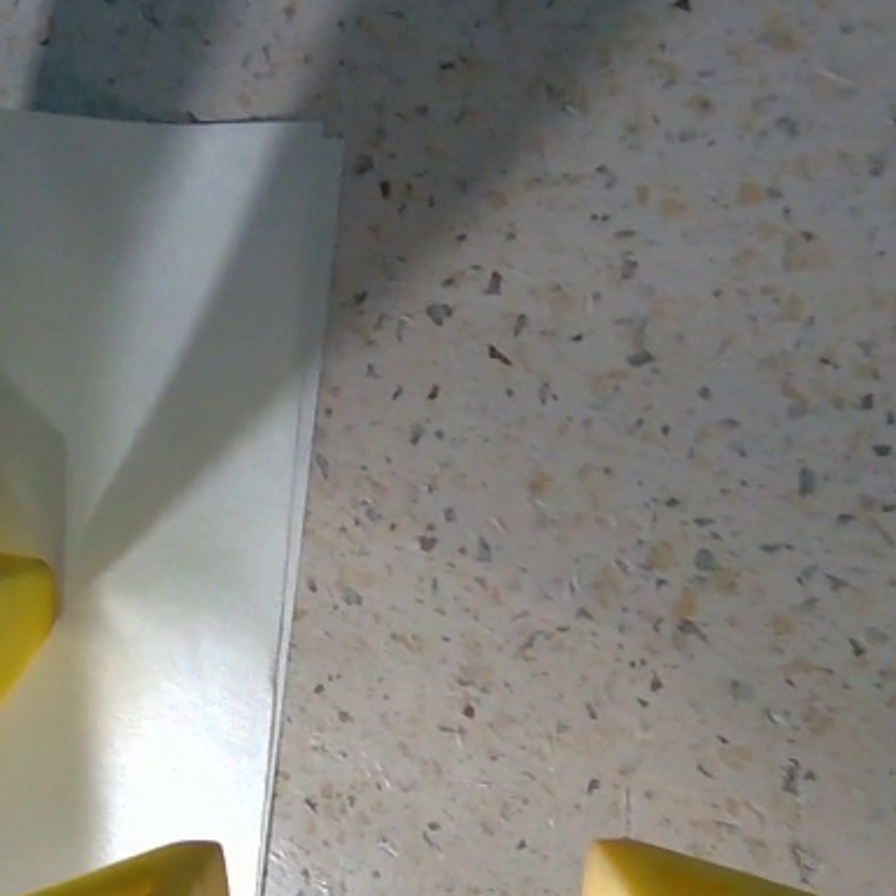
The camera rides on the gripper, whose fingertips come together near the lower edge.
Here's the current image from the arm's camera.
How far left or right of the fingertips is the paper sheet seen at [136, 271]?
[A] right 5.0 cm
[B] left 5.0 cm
B
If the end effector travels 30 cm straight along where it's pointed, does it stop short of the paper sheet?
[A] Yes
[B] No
B
